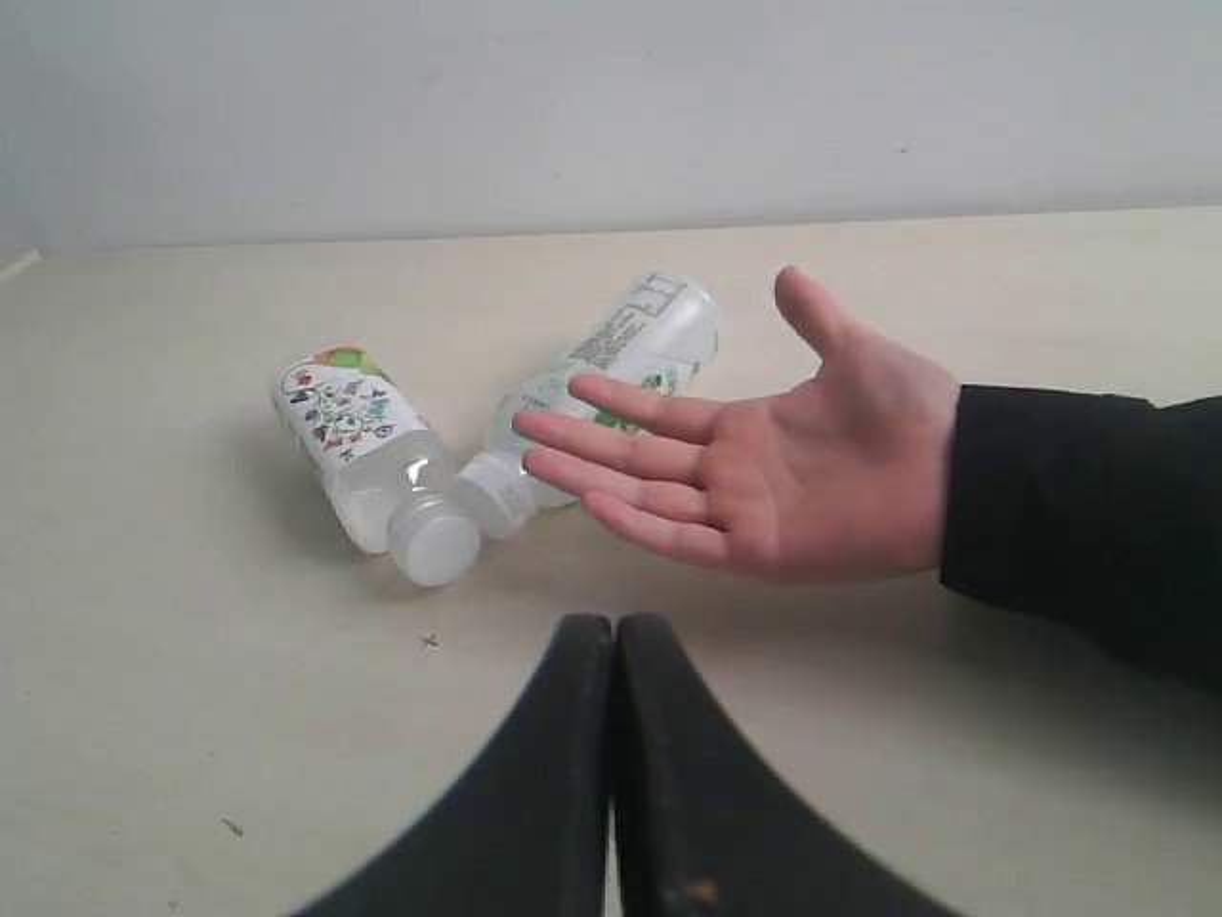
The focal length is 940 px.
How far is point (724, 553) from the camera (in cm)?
32.8
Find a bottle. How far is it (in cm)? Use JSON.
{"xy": [384, 469], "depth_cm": 46.3}
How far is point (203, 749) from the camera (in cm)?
42.0
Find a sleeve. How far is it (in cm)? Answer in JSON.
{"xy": [1083, 501], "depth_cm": 27.7}
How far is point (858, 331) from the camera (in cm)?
32.4
